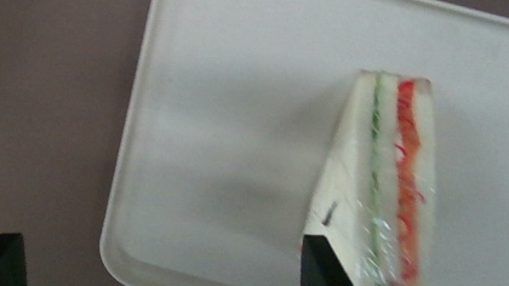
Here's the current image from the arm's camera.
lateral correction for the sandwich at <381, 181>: right by 4 in
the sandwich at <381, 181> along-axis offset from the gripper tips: 3 in
